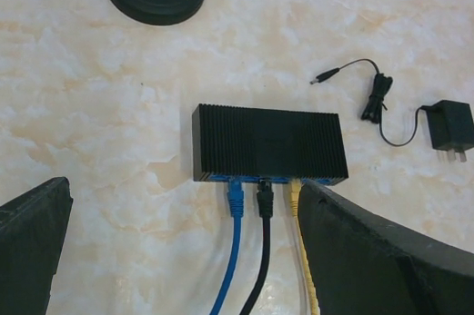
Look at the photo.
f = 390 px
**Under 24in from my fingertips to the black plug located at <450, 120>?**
Yep.

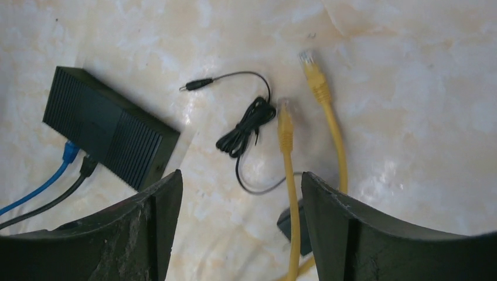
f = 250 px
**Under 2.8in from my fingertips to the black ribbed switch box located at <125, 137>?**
Nope.

